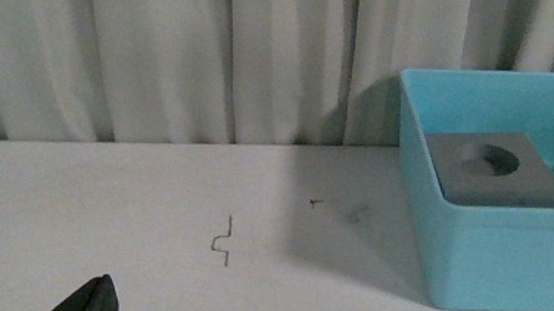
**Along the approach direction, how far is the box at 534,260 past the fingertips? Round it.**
25 cm

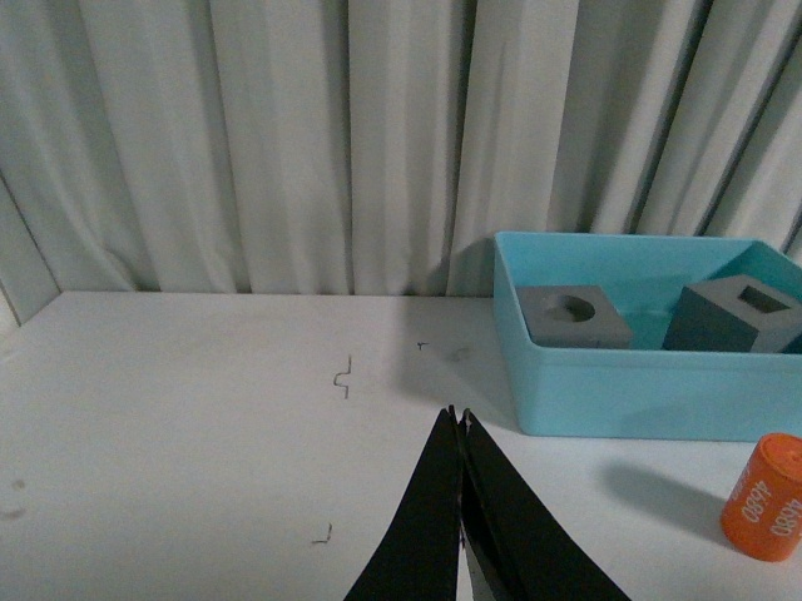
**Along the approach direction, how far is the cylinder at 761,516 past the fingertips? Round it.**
14 cm

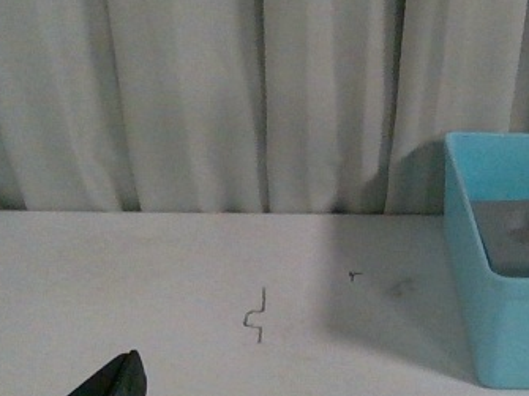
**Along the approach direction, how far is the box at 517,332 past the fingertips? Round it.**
25 cm

